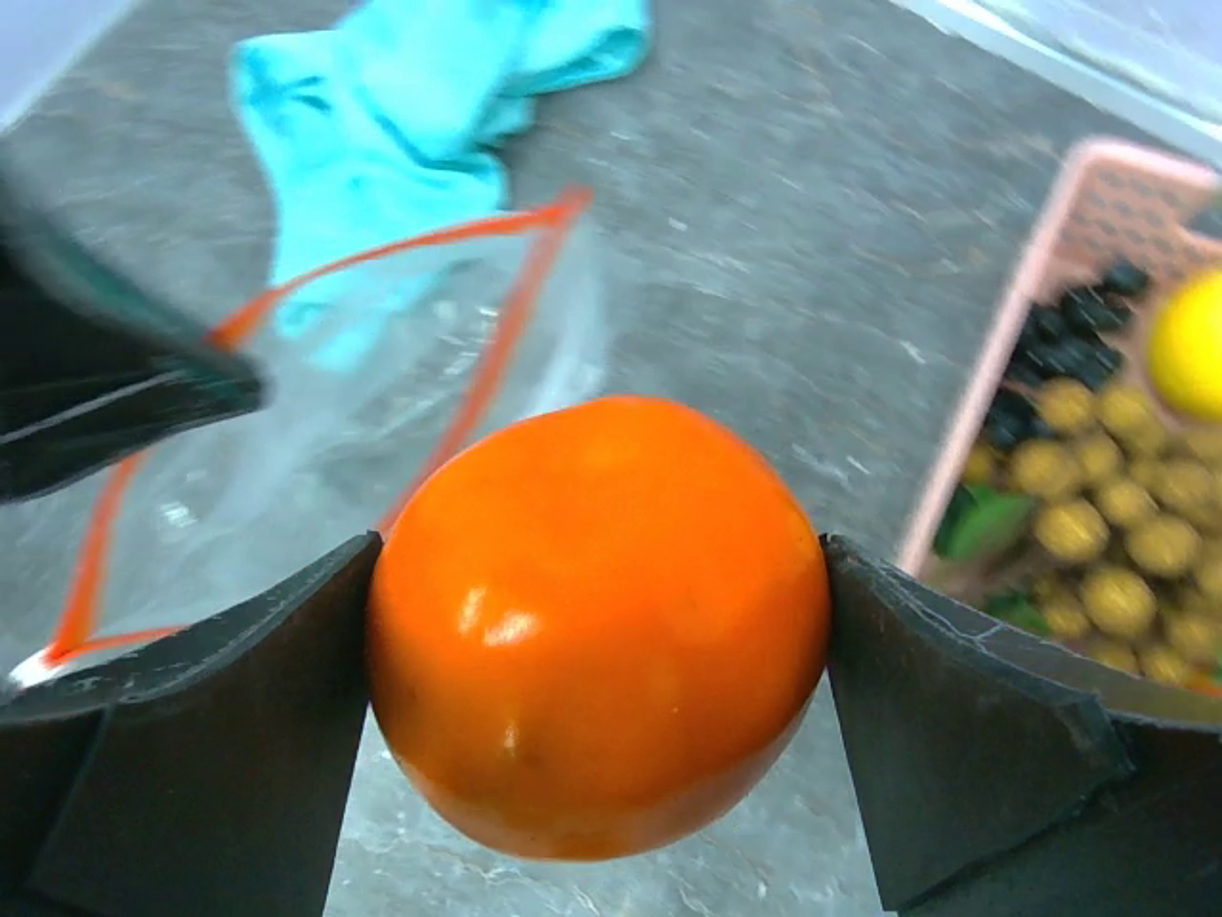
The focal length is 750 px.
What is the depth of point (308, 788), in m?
0.10
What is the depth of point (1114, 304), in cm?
39.6
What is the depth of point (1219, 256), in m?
0.38
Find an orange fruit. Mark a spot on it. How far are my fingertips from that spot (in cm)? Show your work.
Where the fingertips would meet: pixel (601, 545), depth ~ 14.9 cm
Orange fruit: pixel (596, 572), depth ~ 10.6 cm
Ahead = object depth - fingertip depth = 10.6 - 14.9 = -4.3 cm
Right of the fingertips ~ 0.0 cm
Down from the fingertips ~ -0.1 cm
Total distance = sqrt(ahead**2 + right**2 + down**2) = sqrt((-4.3)**2 + 0.0**2 + (-0.1)**2) = 4.3 cm
